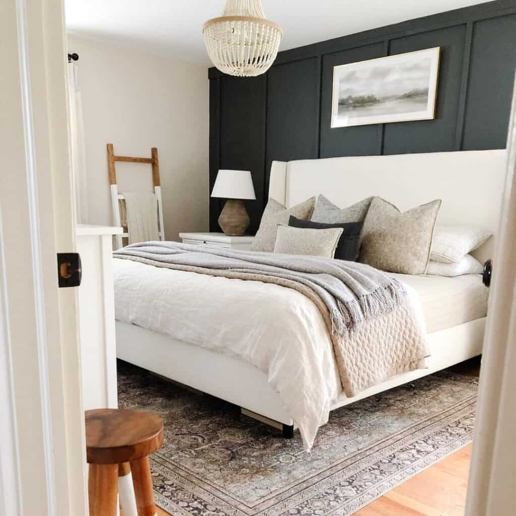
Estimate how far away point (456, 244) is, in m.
2.998
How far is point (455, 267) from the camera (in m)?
3.010
